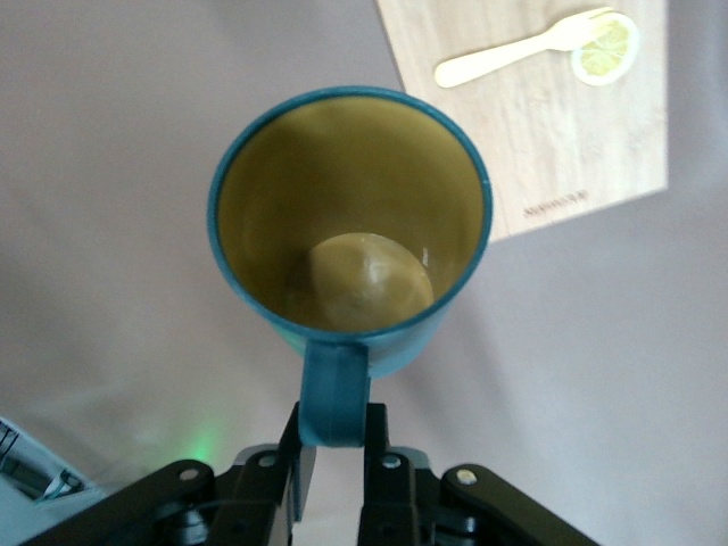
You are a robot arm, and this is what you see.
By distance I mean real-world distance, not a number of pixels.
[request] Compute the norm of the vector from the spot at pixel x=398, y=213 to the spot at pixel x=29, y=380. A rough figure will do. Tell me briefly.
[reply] About 0.76 m apart.
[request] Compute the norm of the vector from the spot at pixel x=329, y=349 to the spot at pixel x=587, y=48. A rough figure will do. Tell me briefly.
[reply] About 0.43 m apart.
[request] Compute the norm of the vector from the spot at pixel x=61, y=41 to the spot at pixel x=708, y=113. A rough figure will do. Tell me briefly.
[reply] About 0.65 m apart.
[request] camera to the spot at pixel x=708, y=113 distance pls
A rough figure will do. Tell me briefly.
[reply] 0.45 m.
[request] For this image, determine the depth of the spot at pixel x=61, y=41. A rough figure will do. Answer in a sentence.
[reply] I'd say 0.42 m.
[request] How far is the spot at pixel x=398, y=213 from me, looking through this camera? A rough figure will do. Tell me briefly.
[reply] Somewhere near 0.17 m.
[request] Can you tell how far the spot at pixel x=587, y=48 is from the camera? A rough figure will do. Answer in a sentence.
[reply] Its depth is about 0.40 m.
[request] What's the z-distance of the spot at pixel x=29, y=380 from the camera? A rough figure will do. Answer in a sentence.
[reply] It's 0.68 m away.
